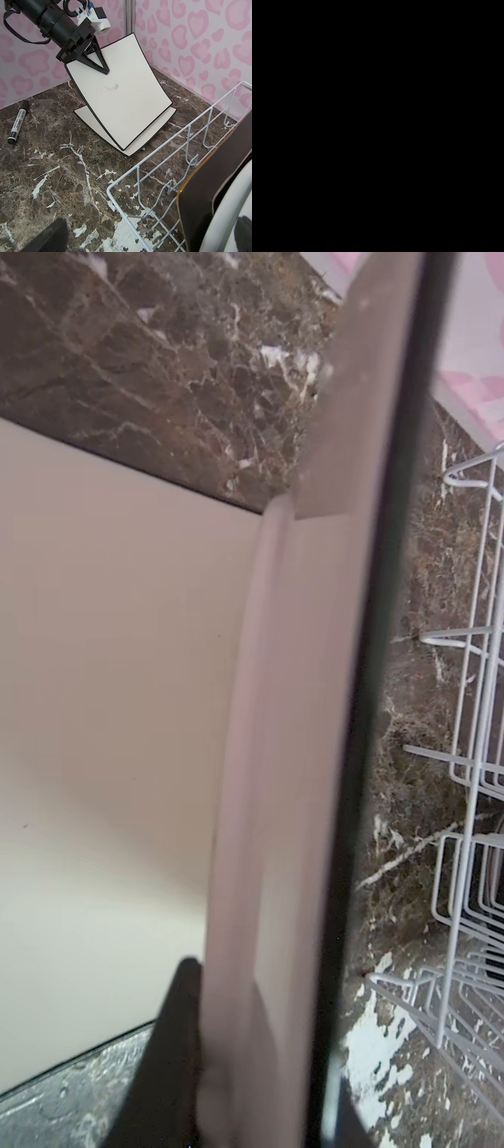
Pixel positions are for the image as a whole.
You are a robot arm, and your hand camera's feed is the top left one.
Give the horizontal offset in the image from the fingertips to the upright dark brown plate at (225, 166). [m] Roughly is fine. 0.09 meters to the right, approximately.
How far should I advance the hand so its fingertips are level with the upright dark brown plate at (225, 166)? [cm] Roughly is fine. Close to 10 centimeters.
